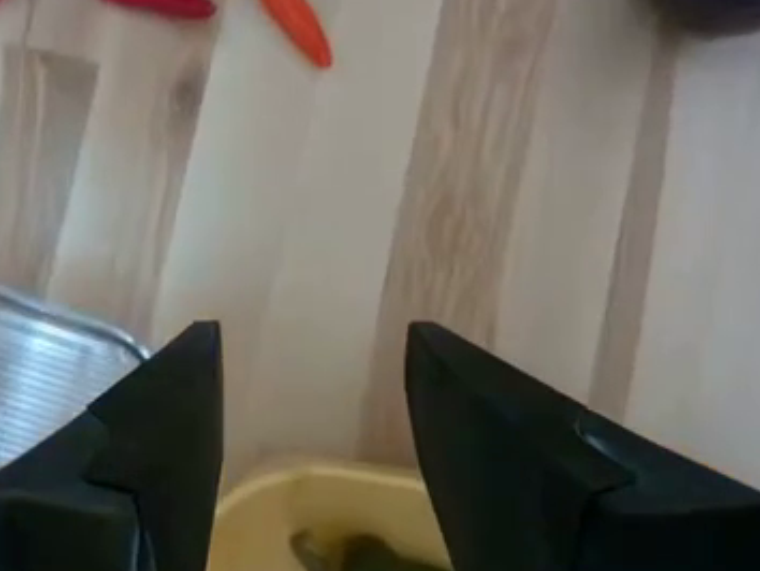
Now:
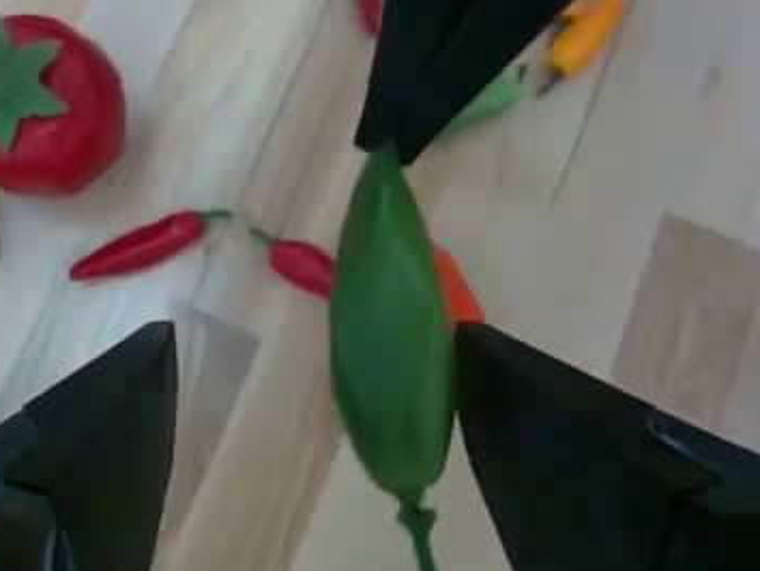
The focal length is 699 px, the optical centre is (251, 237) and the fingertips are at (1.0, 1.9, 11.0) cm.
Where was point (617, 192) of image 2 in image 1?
out of view
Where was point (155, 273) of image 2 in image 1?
out of view
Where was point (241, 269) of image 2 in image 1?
[66, 1]
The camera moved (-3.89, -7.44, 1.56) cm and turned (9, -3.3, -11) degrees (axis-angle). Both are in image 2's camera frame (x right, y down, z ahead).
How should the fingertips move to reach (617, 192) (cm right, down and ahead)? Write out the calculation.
Match in image 1: out of view, so can't triangulate
Depth ~ 28.8 cm
Right of the camera = (x - centre x) * depth / focal length = (617 - 251) * 28.8 / 699 = 15.1 cm
Down from the camera = (y - centre y) * depth / focal length = (192 - 237) * 28.8 / 699 = -1.9 cm
From the fingertips = (right, down, depth) - fingertips = (15.1, -1.9, 28.8) - (1.0, 1.9, 11.0) = (14.1, -3.8, 17.8) cm
Would the fingertips close on that exact spot? no
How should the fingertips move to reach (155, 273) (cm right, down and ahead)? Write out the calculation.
Match in image 1: out of view, so can't triangulate
Depth ~ 28.3 cm
Right of the camera = (x - centre x) * depth / focal length = (155 - 251) * 28.3 / 699 = -3.9 cm
Down from the camera = (y - centre y) * depth / focal length = (273 - 237) * 28.3 / 699 = 1.5 cm
From the fingertips = (right, down, depth) - fingertips = (-3.9, 1.5, 28.3) - (1.0, 1.9, 11.0) = (-4.9, -0.4, 17.3) cm
Would the fingertips close on that exact spot? no
